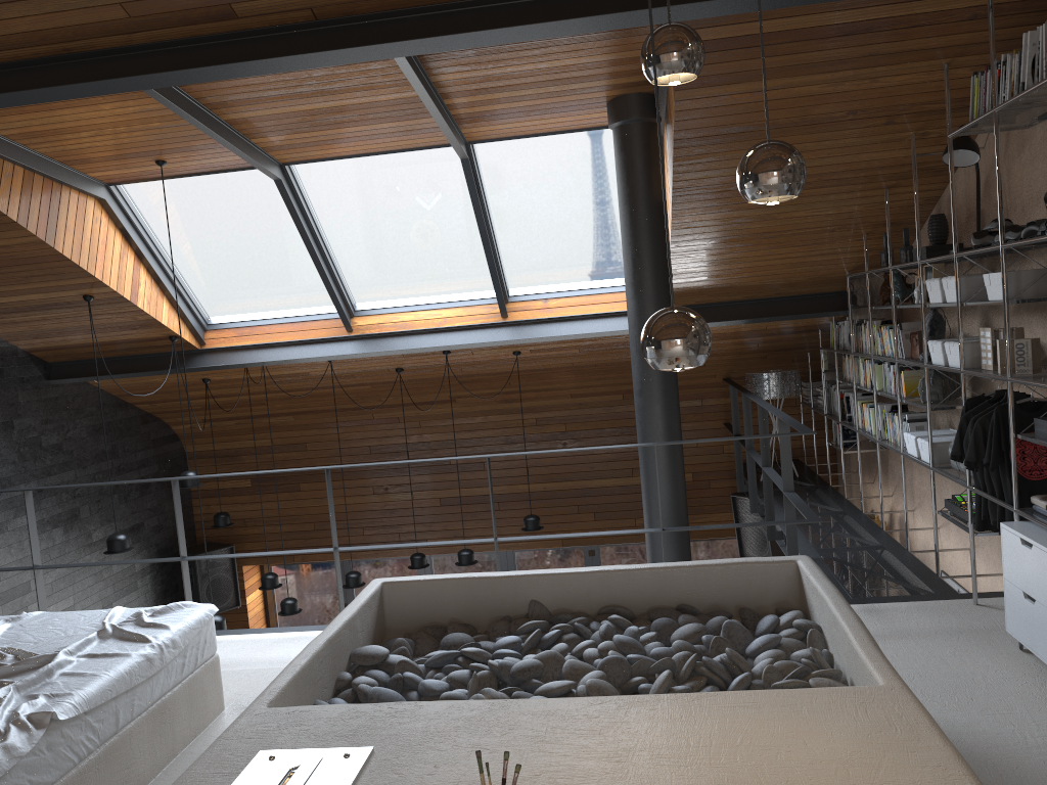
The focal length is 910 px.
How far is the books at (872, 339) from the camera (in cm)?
634.8
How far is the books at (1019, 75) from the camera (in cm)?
379.9
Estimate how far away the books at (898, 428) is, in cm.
602.8
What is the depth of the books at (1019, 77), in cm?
384.3
